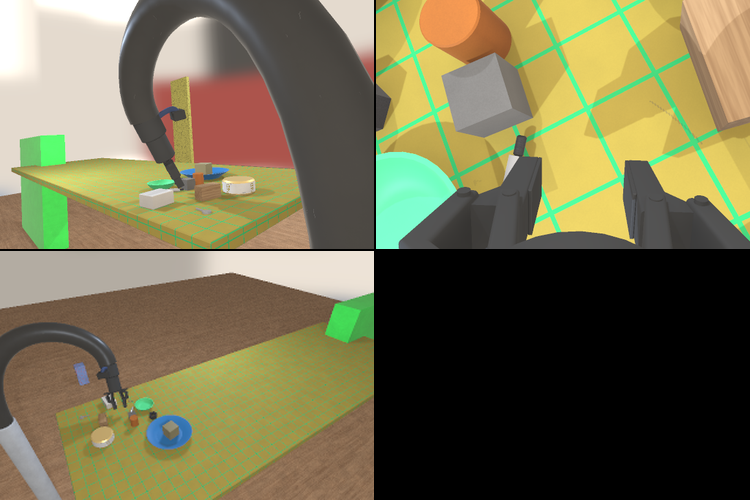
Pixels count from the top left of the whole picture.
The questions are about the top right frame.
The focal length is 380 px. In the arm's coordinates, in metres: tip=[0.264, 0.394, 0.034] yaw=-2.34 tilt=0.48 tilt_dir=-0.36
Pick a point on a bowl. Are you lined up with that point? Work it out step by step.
Bowl: pixel (405, 194)
Spot straight below the gripper: (595, 177)
Error right in the picture ~ -0.104 m
Error up in the picture ~ -0.013 m
Picture right, in the arm's axes = (cos(yaw), sin(yaw)) = (cos(-2.34), sin(-2.34)) = (-0.696, -0.718)
Picture up, in the arm's axes = (-sin(yaw), cos(yaw)) = (0.718, -0.696)
Move = error right * picture right + error up * picture up = -0.104 * (-0.696, -0.718) + (-0.013) * (0.718, -0.696) = (0.063, 0.084) m
Goal = tip + move = (0.264, 0.394) + (0.063, 0.084) = (0.327, 0.478) m
Length of the move = sqrt(0.063**2 + 0.084**2) = 0.105 m
Lined up (within 0.02 m)? 0.105 >= 0.02, so no
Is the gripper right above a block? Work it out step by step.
Block: pixel (486, 96)
Spot straight below the gripper: (595, 177)
Error right in the picture ~ -0.050 m
Error up in the picture ~ 0.037 m
Picture right, in the arm's axes = (cos(yaw), sin(yaw)) = (cos(-2.34), sin(-2.34)) = (-0.696, -0.718)
Picture up, in the arm's axes = (-sin(yaw), cos(yaw)) = (0.718, -0.696)
Move = error right * picture right + error up * picture up = -0.050 * (-0.696, -0.718) + 0.037 * (0.718, -0.696) = (0.061, 0.010) m
Goal = tip + move = (0.264, 0.394) + (0.061, 0.010) = (0.325, 0.404) m
Length of the move = sqrt(0.061**2 + 0.010**2) = 0.062 m
Lined up (within 0.02 m)? 0.062 >= 0.02, so no
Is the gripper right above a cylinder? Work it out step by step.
Cylinder: pixel (463, 25)
Spot straight below the gripper: (595, 177)
Error right in the picture ~ -0.059 m
Error up in the picture ~ 0.070 m
Picture right, in the arm's axes = (cos(yaw), sin(yaw)) = (cos(-2.34), sin(-2.34)) = (-0.696, -0.718)
Picture up, in the arm's axes = (-sin(yaw), cos(yaw)) = (0.718, -0.696)
Move = error right * picture right + error up * picture up = -0.059 * (-0.696, -0.718) + 0.070 * (0.718, -0.696) = (0.091, -0.006) m
Goal = tip + move = (0.264, 0.394) + (0.091, -0.006) = (0.355, 0.388) m
Length of the move = sqrt(0.091**2 + (-0.006)**2) = 0.091 m
Lined up (within 0.02 m)? 0.091 >= 0.02, so no
